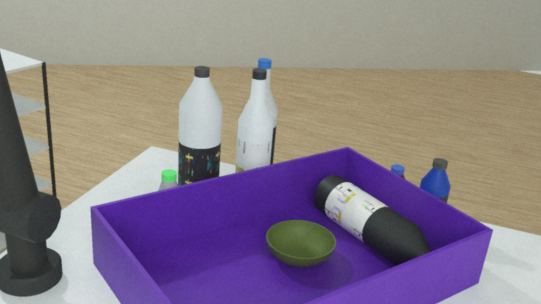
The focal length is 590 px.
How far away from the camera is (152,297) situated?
2.817 feet

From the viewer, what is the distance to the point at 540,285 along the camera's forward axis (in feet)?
3.714

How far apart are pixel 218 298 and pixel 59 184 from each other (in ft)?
6.268

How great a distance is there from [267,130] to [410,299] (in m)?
0.463

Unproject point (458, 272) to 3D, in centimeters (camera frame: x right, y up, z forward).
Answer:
(33.8, -21.7, 105.9)

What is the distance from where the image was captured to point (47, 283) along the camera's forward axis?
99.8cm

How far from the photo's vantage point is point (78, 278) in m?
1.044

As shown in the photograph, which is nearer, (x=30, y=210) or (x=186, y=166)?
(x=30, y=210)

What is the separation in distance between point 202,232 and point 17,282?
0.360 metres

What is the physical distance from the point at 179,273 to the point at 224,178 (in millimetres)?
209

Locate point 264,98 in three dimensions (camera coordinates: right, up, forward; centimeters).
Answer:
(-1.3, 11.2, 125.1)

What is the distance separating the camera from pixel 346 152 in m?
1.355

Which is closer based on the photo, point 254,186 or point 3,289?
point 3,289

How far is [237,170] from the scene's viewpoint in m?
1.307

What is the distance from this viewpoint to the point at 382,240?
1126 millimetres

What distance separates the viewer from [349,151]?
4.427 feet

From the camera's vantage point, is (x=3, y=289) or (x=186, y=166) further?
(x=186, y=166)
